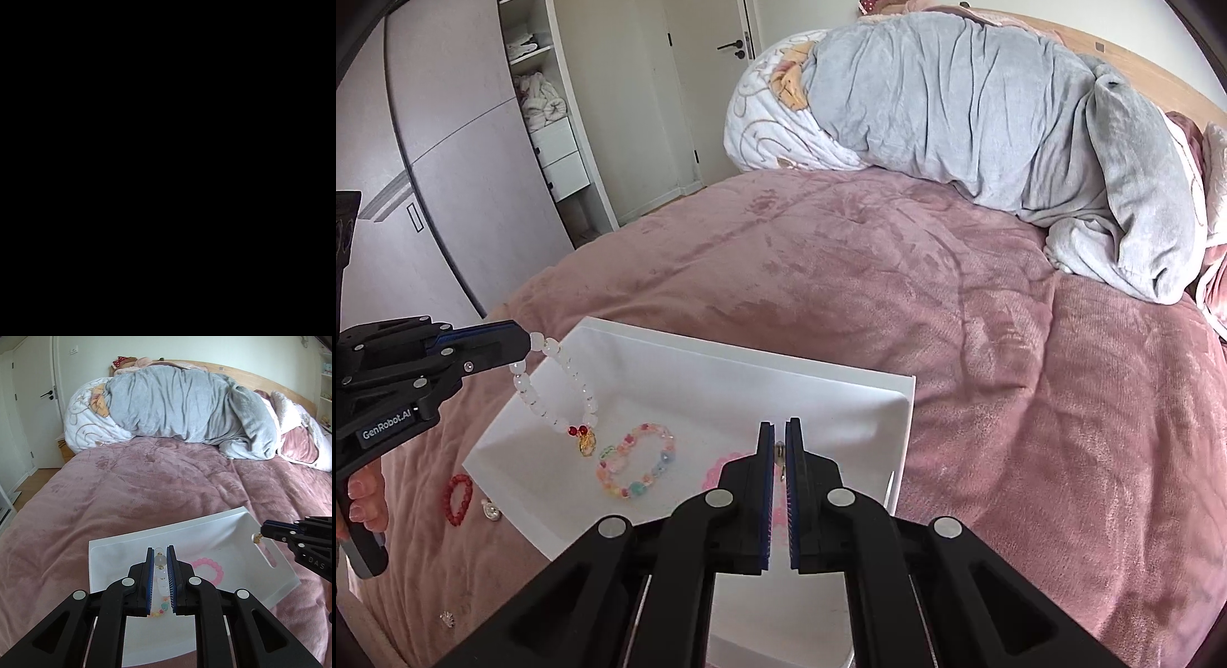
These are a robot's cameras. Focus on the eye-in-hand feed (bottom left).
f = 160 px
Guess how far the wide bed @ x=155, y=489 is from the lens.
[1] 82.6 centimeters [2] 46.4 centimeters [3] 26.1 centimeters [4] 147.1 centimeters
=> 2
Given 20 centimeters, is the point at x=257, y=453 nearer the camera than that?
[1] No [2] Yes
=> 1
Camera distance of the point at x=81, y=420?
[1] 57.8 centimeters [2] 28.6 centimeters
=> 1
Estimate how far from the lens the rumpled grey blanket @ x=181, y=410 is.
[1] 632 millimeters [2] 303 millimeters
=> 1
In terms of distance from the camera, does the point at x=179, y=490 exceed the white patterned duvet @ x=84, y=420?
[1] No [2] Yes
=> 1
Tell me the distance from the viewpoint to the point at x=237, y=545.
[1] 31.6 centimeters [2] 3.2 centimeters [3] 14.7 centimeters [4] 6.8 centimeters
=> 1
